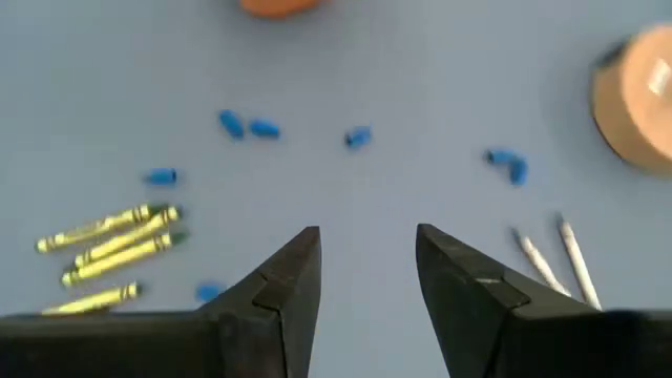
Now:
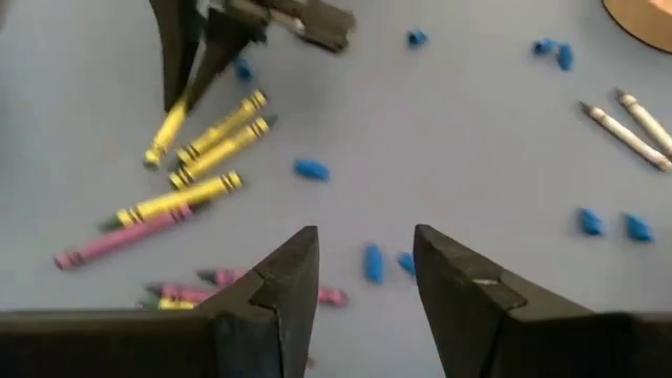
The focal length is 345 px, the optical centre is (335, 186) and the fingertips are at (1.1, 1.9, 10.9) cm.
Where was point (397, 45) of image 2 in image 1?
[333, 143]
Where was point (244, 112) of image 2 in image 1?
[151, 224]
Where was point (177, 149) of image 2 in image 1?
[77, 252]
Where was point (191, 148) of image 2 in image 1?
[88, 253]
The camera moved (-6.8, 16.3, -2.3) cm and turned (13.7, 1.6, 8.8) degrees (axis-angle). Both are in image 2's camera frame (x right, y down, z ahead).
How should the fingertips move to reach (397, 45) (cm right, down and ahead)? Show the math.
Match in image 1: (333, 143)
Lens distortion: small
Corrected for the turn = (333, 143) rotated by (-13.7, -1.6, -8.8) degrees = (323, 227)
Disparity in y = 227 − 45 = 182 px
Pixels from centre = 227 − 186 = 41 px
Depth = (focal length × move down − pixels from centre × move ahead) ÷ disparity = (345 × 16.3 − 41 × (-2.3)) ÷ 182 = (5623.5 − (-94.3)) ÷ 182 = 5717.8 ÷ 182 = 31.4 cm
Right of the camera = (x − centre x) × depth ÷ focal length = (397 − 335) × 31.4 ÷ 345 = 5.6 cm
Down from the camera = (y − centre y) × depth ÷ focal length = (45 − 186) × 31.4 ÷ 345 = -12.8 cm
Offset = (right, down, depth) − fingertips = (5.6, -12.8, 31.4) − (1.1, 1.9, 10.9) = (4.5, -14.7, 20.5) cm
Between the fingers? no
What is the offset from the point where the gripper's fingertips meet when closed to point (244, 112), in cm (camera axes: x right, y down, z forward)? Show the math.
Match in image 1: (151, 224)
Lens distortion: small
Corrected for the turn = (151, 224) rotated by (-13.7, -1.6, -8.8) degrees = (141, 344)
Disparity in y = 344 − 112 = 232 px
Pixels from centre = 344 − 186 = 158 px
Depth = (focal length × move down − pixels from centre × move ahead) ÷ disparity = (345 × 16.3 − 158 × (-2.3)) ÷ 232 = (5623.5 − (-363.4)) ÷ 232 = 5986.9 ÷ 232 = 25.8 cm
Right of the camera = (x − centre x) × depth ÷ focal length = (244 − 335) × 25.8 ÷ 345 = -6.8 cm
Down from the camera = (y − centre y) × depth ÷ focal length = (112 − 186) × 25.8 ÷ 345 = -5.5 cm
Offset = (right, down, depth) − fingertips = (-6.8, -5.5, 25.8) − (1.1, 1.9, 10.9) = (-7.9, -7.4, 14.9) cm
Between the fingers? no
